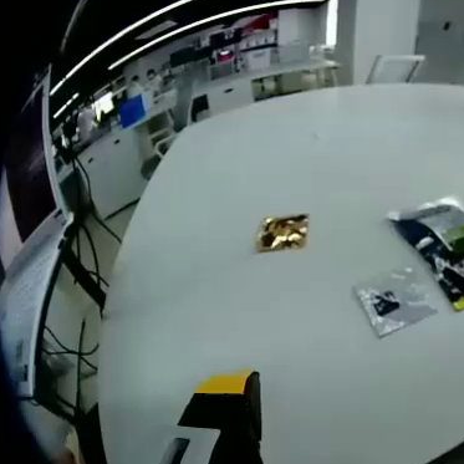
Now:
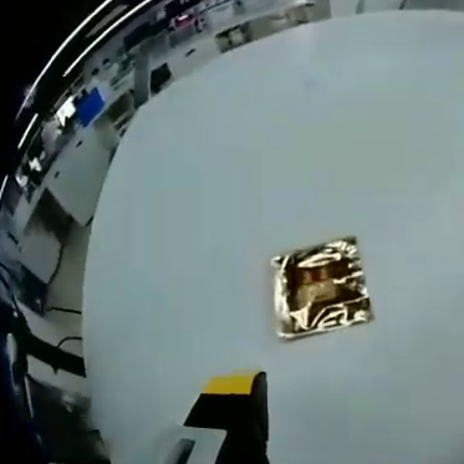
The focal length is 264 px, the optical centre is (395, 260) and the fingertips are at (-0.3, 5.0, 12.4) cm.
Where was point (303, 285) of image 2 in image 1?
[275, 231]
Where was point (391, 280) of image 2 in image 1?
[320, 234]
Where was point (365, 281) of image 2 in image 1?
[306, 233]
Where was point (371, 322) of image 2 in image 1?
[303, 249]
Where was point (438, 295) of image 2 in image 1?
[342, 242]
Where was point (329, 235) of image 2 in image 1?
[295, 212]
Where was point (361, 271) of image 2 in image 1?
[306, 229]
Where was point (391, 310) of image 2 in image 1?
[315, 246]
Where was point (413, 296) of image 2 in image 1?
[329, 241]
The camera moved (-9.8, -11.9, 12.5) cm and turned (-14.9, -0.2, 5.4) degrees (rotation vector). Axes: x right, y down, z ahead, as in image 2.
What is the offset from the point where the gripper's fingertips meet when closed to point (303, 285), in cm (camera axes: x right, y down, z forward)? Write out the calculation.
Same point in image 1: (275, 231)
Lens distortion: noticeable, but triangulation still works here
Without the rotation = (275, 231) rotated by (14.9, 0.2, -5.4) degrees = (263, 170)
Disparity in y = 170 - 285 = -115 px
Pixels from centre = 170 - 260 = -90 px
Depth = (focal length * move down - pixels from centre * move ahead) / disparity = (264 * (-11.9) - (-90) * 12.5) / (-115) = (-3141.6 - (-1125)) / (-115) = -2016.6 / (-115) = 17.5 cm
Right of the camera ≈ -6.4 cm
Down from the camera ≈ 1.7 cm
From the fingertips = (right, down, depth) - fingertips = (-6.4, 1.7, 17.5) - (-0.3, 5.0, 12.4) = (-6.1, -3.3, 5.1) cm
Is that point where the fingertips would close? no
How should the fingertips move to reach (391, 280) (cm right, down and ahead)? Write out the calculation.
Same point in image 1: (320, 234)
Lens distortion: small
Without the rotation = (320, 234) rotated by (14.9, 0.2, -5.4) degrees = (311, 169)
Disparity in y = 169 - 280 = -111 px
Pixels from centre = 169 - 260 = -91 px
Depth = (focal length * move down - pixels from centre * move ahead) / disparity = (264 * (-11.9) - (-91) * 12.5) / (-111) = (-3141.6 - (-1137.5)) / (-111) = -2004.1 / (-111) = 18.1 cm
Right of the camera = (x - centre x) * depth / focal length = (391 - 395) * 18.1 / 264 = -0.3 cm
Down from the camera = (y - centre y) * depth / focal length = (280 - 260) * 18.1 / 264 = 1.4 cm
From the fingertips = (right, down, depth) - fingertips = (-0.3, 1.4, 18.1) - (-0.3, 5.0, 12.4) = (0.0, -3.6, 5.7) cm
Is that point where the fingertips would close? no
